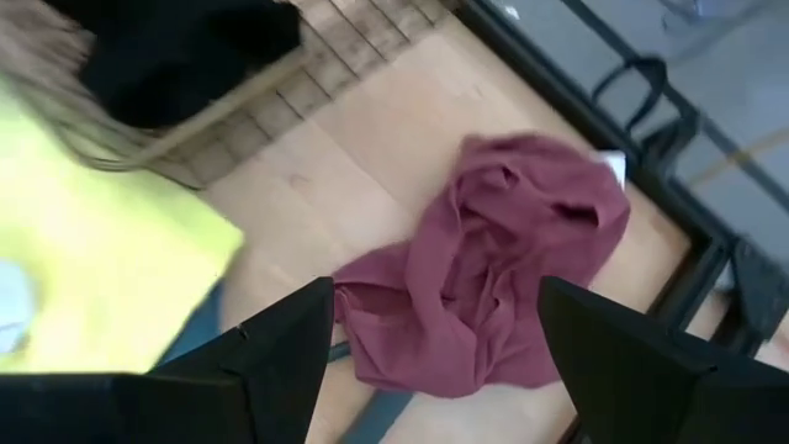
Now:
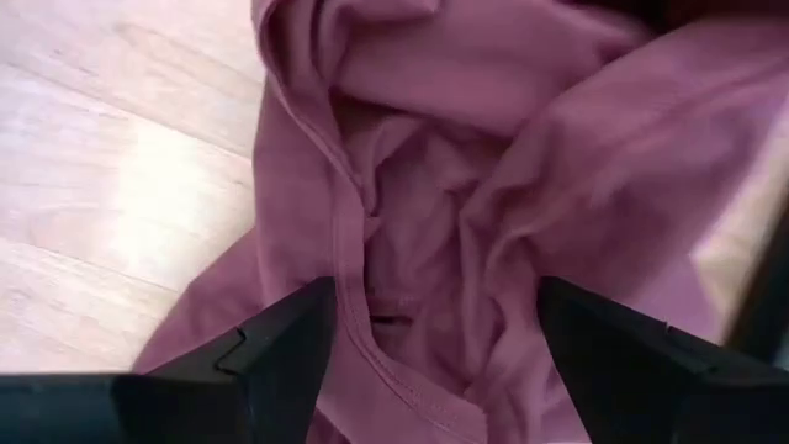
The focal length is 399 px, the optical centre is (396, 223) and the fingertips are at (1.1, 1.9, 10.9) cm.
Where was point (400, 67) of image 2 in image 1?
[488, 202]
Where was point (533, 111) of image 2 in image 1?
[527, 230]
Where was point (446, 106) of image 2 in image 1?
[498, 219]
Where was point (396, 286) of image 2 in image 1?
[454, 284]
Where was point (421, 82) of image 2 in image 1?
[493, 209]
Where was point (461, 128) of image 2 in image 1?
[499, 228]
